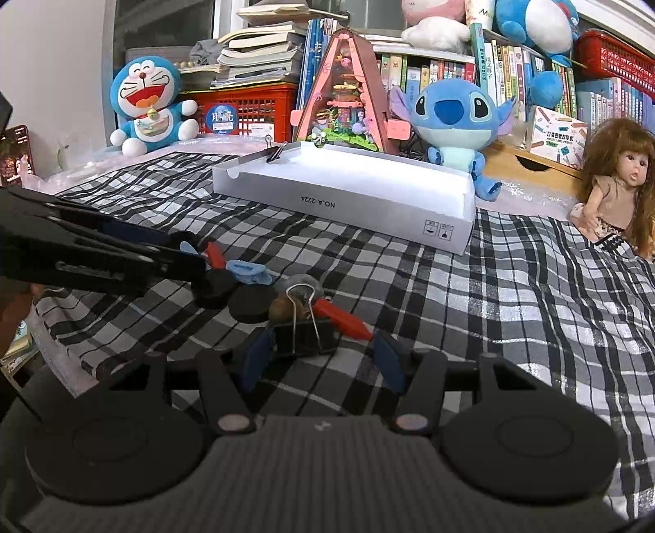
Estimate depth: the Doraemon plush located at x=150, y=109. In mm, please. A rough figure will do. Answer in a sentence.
I'd estimate 551mm.
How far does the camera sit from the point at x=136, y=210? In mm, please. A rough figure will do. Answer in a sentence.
I'd estimate 300mm.
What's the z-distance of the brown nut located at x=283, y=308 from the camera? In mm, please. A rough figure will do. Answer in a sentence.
It's 174mm away.
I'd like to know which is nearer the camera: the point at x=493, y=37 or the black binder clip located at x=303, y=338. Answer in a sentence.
The black binder clip located at x=303, y=338 is in front.
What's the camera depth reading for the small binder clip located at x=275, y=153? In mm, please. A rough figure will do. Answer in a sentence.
It's 451mm away.
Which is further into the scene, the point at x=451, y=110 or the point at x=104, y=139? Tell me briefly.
the point at x=104, y=139
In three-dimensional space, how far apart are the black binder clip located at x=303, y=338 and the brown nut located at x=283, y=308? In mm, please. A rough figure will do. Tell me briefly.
Just about 23mm.
